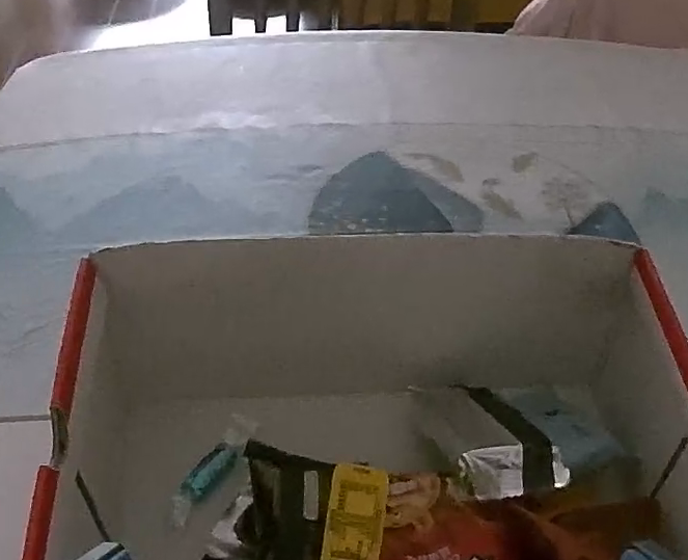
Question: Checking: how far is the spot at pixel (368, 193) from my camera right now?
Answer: 23in

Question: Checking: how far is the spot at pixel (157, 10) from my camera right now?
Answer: 106in

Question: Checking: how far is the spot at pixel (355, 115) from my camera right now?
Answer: 26in

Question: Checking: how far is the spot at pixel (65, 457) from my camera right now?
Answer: 11in

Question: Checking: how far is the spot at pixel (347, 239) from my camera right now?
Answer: 15in

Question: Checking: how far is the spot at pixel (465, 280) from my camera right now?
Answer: 15in

